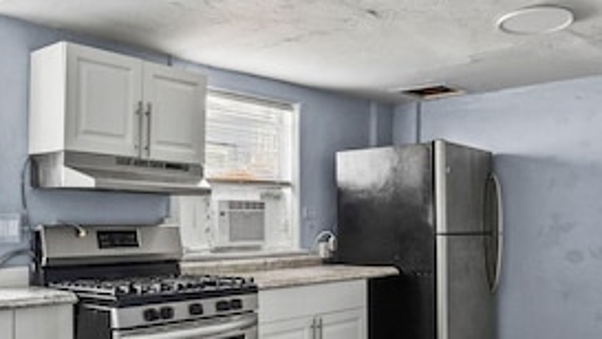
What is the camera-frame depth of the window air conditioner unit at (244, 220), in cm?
419.9
